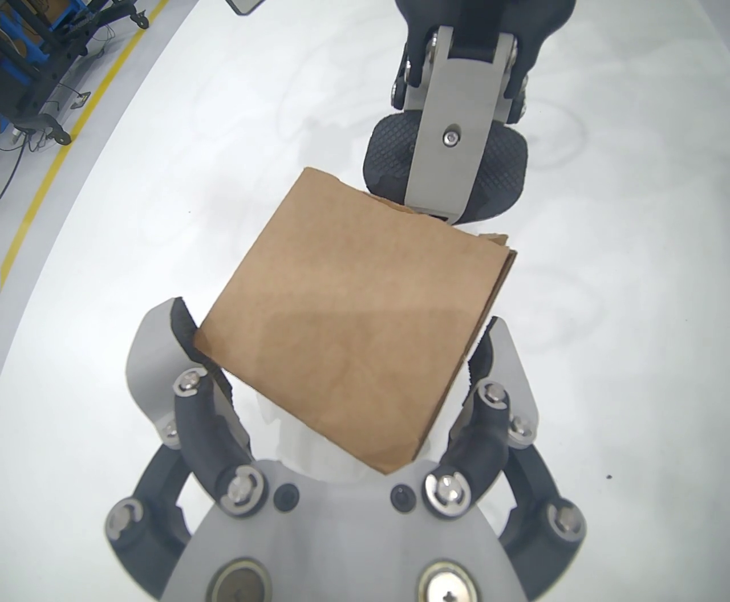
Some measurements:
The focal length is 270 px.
(1) Work out which of point x=607, y=249 and point x=457, y=465 is closer to the camera.
a: point x=457, y=465 b: point x=607, y=249
Solution: a
(2) Could you estimate how far the carton near x=354, y=336 is from the camera?
a: 8.2 centimetres b: 3.3 centimetres c: 5.2 centimetres
Solution: a
(3) Point x=136, y=147 is further than point x=548, y=411 by how much?
a: 22.0 centimetres b: 15.1 centimetres c: 10.3 centimetres d: 7.1 centimetres
Solution: c
(4) Is it point x=85, y=458 or point x=408, y=454 that's farther from the camera?
a: point x=85, y=458 b: point x=408, y=454
Solution: a
